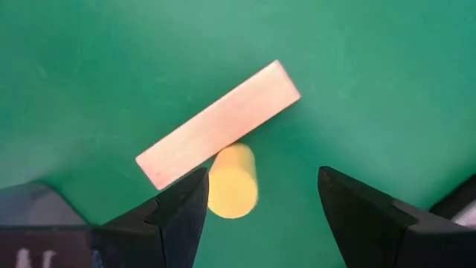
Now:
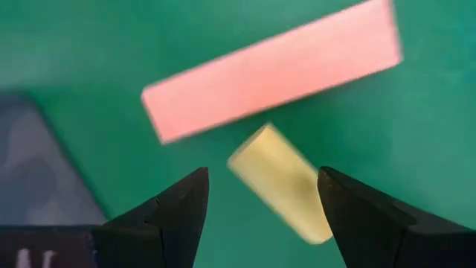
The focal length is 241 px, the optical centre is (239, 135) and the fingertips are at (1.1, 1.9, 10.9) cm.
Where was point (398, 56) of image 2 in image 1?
[297, 94]
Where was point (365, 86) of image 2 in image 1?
[286, 116]
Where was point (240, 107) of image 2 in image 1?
[207, 152]
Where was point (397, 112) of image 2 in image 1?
[312, 128]
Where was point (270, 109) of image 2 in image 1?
[231, 146]
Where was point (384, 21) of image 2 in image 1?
[281, 75]
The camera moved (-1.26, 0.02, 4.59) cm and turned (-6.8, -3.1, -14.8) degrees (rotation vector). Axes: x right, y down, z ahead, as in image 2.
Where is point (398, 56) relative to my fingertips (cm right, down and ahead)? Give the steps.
Match in image 1: (297, 94)
Lens distortion: small
Without the rotation = (297, 94) rotated by (6.8, 3.1, 14.8) degrees = (325, 82)
Disparity in x = 325 − 398 = -73 px
Pixels from centre = 325 − 239 = 86 px
Depth = (focal length × move right − pixels from centre × move ahead) / disparity = (241 × (-1.26) − 86 × 4.59) / (-73) = (-303.66 − 394.74) / (-73) = -698.4 / (-73) = 9.6 cm
Right of the camera = (x − centre x) × depth / focal length = (398 − 239) × 9.6 / 241 = 6.3 cm
Down from the camera = (y − centre y) × depth / focal length = (56 − 135) × 9.6 / 241 = -3.1 cm
From the fingertips = (right, down, depth) − fingertips = (6.3, -3.1, 9.6) − (1.1, 1.9, 10.9) = (5.2, -5.0, -1.3) cm
Between the fingers? no
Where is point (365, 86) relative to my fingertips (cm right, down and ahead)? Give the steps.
Match in image 1: (286, 116)
Lens distortion: small
Without the rotation = (286, 116) rotated by (6.8, 3.1, 14.8) degrees = (307, 101)
Disparity in x = 307 − 365 = -58 px
Pixels from centre = 307 − 239 = 68 px
Depth = (focal length × move right − pixels from centre × move ahead) / disparity = (241 × (-1.26) − 68 × 4.59) / (-58) = (-303.66 − 312.12) / (-58) = -615.78 / (-58) = 10.6 cm
Right of the camera = (x − centre x) × depth / focal length = (365 − 239) × 10.6 / 241 = 5.5 cm
Down from the camera = (y − centre y) × depth / focal length = (86 − 135) × 10.6 / 241 = -2.2 cm
From the fingertips = (right, down, depth) − fingertips = (5.5, -2.2, 10.6) − (1.1, 1.9, 10.9) = (4.4, -4.1, -0.3) cm
Between the fingers? no
